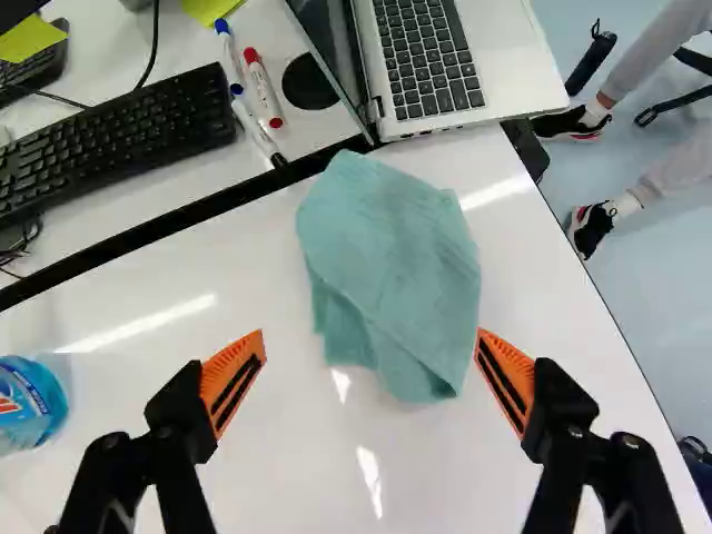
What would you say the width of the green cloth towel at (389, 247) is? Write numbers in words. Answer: Seventeen centimetres
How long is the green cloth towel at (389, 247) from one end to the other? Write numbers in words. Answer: Twenty-five centimetres
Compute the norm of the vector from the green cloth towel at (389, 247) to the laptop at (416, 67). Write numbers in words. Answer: Twenty-four centimetres
